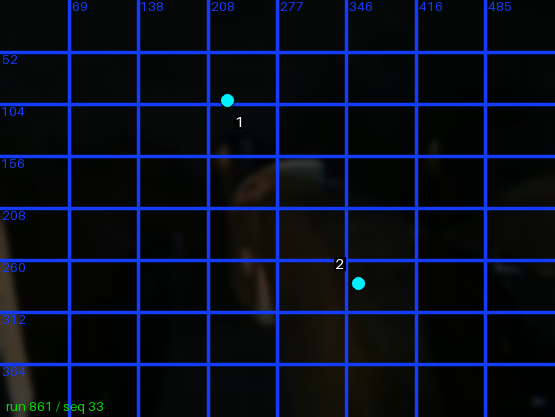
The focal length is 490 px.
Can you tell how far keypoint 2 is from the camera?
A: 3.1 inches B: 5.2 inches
B

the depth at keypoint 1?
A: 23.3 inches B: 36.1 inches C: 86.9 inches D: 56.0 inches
A

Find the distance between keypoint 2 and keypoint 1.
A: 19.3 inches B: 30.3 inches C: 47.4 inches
A

